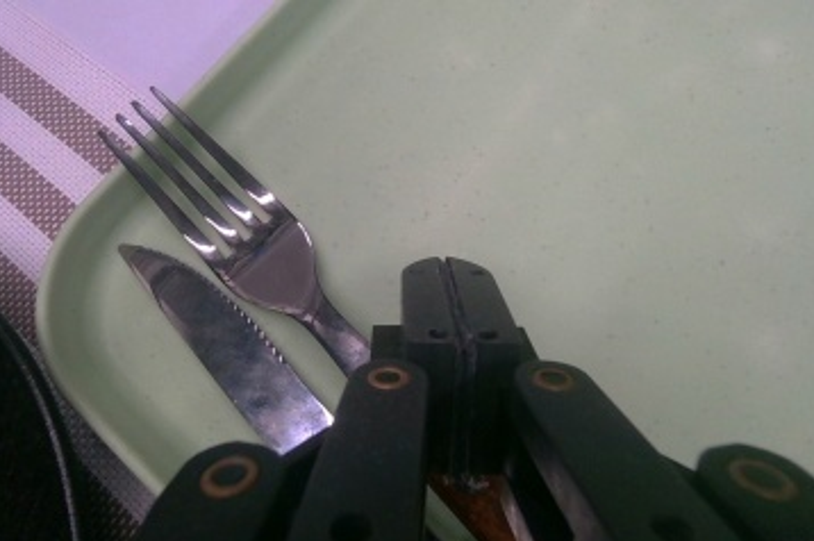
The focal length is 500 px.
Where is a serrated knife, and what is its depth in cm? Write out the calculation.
Pixel: (283, 410)
Edge pixels: (198, 357), (247, 317)
Size in the image = √((247 - 198)² + (357 - 317)²) = 63 px
Physical size ≈ 1.5 cm
Distance from the camera = focal length · physical size / size in the image = 500 · 1.5 / 63 = 11.9 cm
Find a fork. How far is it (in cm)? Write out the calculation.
Pixel: (264, 269)
Edge pixels: (209, 268), (282, 202)
Size in the image = √((282 - 209)² + (268 - 202)²) = 98 px
Physical size ≈ 2.5 cm
Distance from the camera = focal length · physical size / size in the image = 500 · 2.5 / 98 = 12.8 cm
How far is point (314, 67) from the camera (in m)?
0.140
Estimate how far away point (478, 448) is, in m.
0.077
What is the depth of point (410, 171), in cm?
12.9
